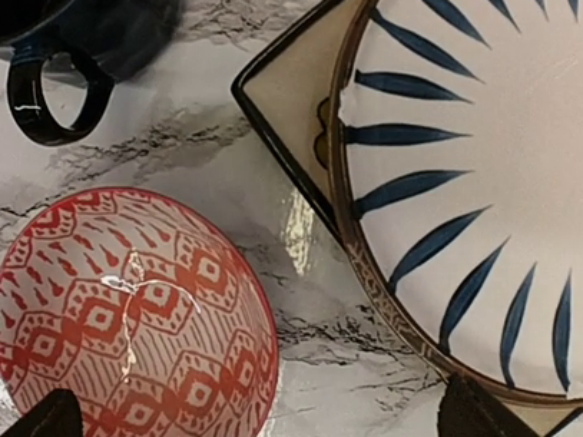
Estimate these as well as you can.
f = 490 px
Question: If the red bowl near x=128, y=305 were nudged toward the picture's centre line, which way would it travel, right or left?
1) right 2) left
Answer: 1

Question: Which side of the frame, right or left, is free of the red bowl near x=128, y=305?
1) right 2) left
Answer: 1

